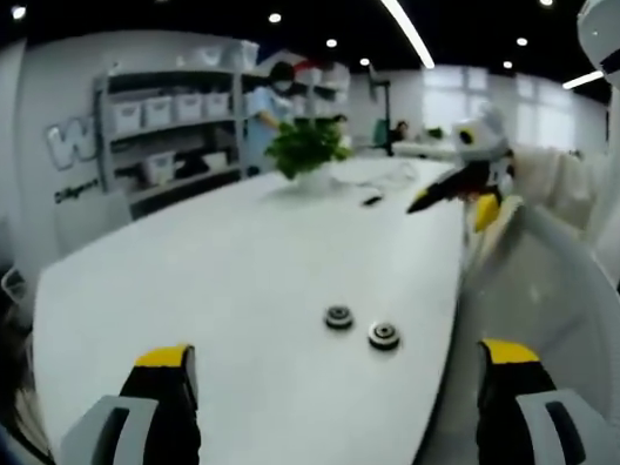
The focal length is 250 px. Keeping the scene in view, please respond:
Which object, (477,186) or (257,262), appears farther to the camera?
(257,262)

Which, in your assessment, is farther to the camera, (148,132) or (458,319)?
(148,132)

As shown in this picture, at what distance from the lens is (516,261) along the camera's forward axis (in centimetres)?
27.8

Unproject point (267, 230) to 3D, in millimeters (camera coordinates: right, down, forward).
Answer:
(-122, -5, 706)

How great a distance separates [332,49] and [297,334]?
17.789 feet

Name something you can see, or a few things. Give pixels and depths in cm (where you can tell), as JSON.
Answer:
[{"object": "white chair", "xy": [551, 294]}, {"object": "potted green plant", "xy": [307, 149], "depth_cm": 92.6}]

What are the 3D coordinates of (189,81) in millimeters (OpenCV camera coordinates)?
(-1334, -1600, 2105)

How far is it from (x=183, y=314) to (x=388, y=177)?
1.155m

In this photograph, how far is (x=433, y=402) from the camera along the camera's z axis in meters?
0.210

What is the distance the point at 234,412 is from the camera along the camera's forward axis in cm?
22.4

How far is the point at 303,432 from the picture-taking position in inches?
7.89

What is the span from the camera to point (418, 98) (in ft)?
14.519

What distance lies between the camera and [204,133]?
2.691 meters

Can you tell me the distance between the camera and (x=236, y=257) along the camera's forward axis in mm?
570

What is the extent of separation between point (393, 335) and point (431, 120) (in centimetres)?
539.2

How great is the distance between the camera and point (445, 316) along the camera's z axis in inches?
13.09

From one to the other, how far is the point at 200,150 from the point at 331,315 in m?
2.831

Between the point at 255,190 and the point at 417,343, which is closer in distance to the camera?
the point at 417,343
